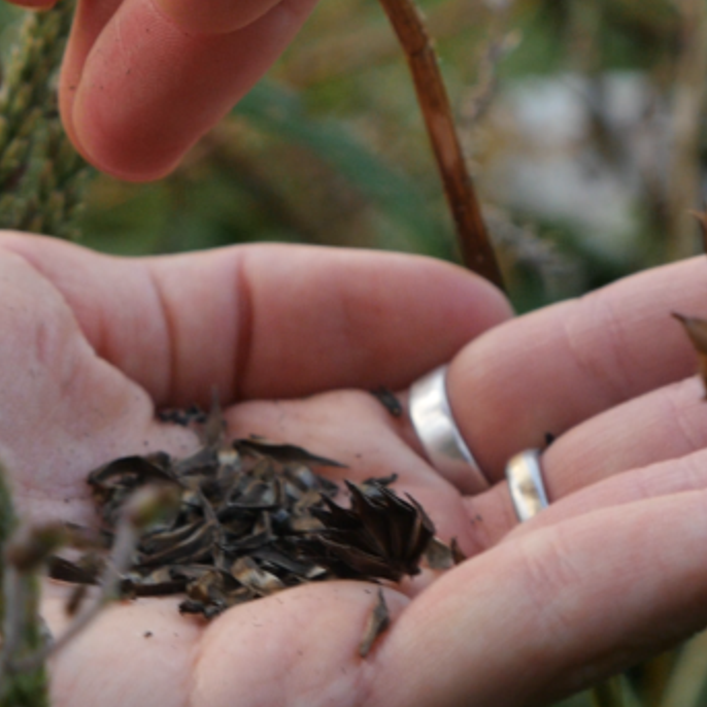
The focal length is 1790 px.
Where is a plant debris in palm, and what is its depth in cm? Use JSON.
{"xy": [256, 522], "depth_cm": 25.6}
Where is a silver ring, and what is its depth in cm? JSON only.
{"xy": [444, 433], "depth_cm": 27.9}
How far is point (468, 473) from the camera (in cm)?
27.6
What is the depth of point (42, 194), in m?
0.28
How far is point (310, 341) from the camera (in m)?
0.30
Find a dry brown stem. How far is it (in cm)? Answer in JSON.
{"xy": [433, 106], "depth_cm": 26.2}
